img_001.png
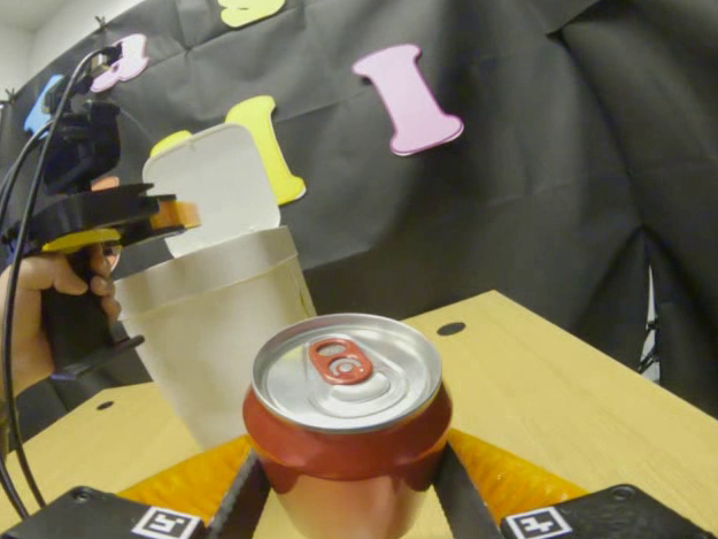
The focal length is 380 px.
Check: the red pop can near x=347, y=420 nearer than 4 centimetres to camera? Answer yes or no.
No

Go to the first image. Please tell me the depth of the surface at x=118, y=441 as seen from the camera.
48.6 centimetres

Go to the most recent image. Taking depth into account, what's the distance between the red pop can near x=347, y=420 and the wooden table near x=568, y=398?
33.9 centimetres

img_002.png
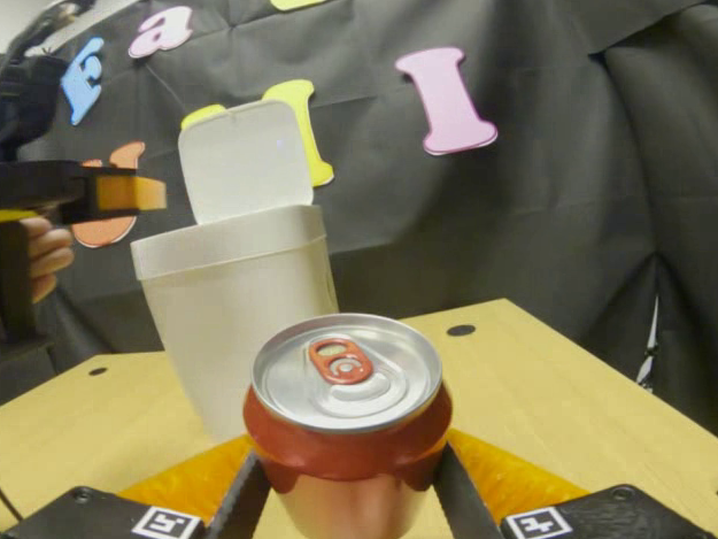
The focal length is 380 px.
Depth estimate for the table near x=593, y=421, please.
27.8 centimetres

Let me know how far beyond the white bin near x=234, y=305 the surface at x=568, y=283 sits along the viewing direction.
39.4 centimetres

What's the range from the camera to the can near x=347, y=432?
8.5 centimetres

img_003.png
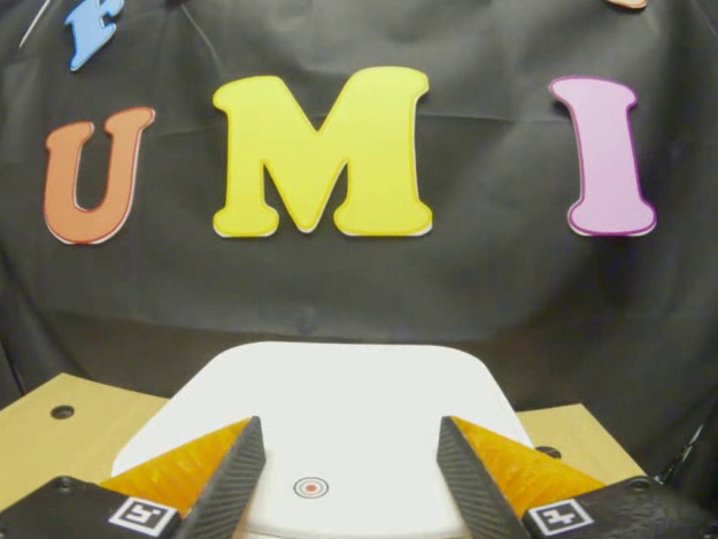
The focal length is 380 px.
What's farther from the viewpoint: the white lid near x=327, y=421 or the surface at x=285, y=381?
The surface at x=285, y=381

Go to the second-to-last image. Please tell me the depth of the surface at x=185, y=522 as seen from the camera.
6.0 centimetres

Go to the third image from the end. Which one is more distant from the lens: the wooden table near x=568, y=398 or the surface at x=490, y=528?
The wooden table near x=568, y=398

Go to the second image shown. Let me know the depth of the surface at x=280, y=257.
33.1 centimetres

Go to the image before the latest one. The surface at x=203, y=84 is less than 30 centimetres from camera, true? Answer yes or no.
No

